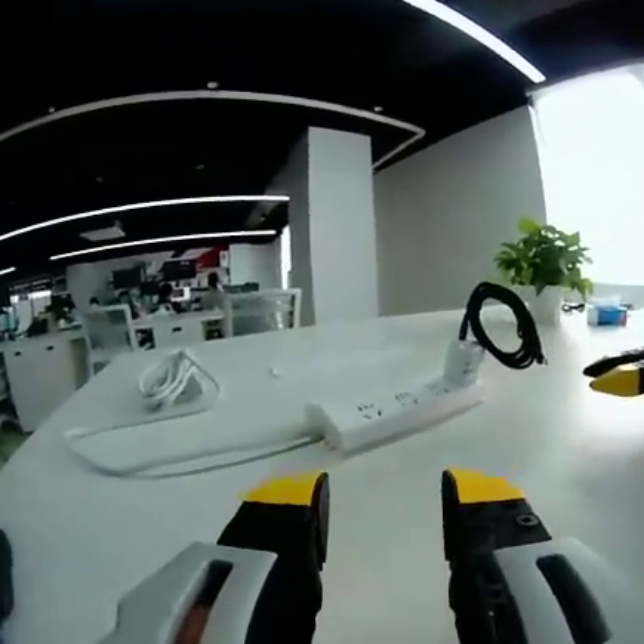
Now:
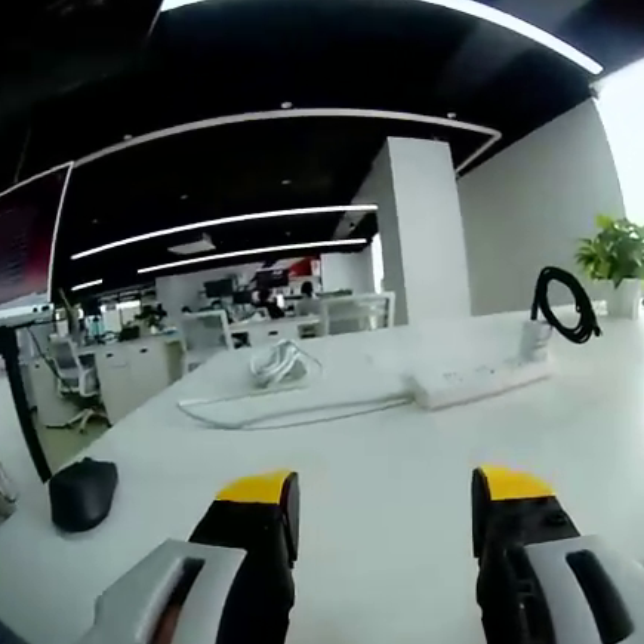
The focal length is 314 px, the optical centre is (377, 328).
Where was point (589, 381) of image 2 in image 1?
[523, 408]
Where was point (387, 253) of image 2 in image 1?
[295, 247]
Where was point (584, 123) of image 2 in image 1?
[514, 129]
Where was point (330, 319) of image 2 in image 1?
[234, 316]
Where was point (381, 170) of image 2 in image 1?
[297, 161]
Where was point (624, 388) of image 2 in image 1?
[564, 418]
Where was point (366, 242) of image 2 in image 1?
[276, 233]
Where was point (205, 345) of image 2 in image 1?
[109, 343]
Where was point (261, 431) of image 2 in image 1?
[152, 480]
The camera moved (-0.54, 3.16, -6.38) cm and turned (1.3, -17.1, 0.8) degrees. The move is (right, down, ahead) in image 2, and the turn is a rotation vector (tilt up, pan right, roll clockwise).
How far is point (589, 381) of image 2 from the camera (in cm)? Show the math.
Match in image 1: (523, 408)
Lens distortion: too large to triangulate
Estimated depth ≈ 33.5 cm
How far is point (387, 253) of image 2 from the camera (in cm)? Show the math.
Match in image 1: (295, 247)
Lens distortion: small
Without the rotation = (295, 247) rotated by (-1.3, 17.1, -0.8) degrees = (390, 258)
Shift in y = 258 - 253 = 5 px, too small to triangulate
Estimated depth ≈ 358.6 cm
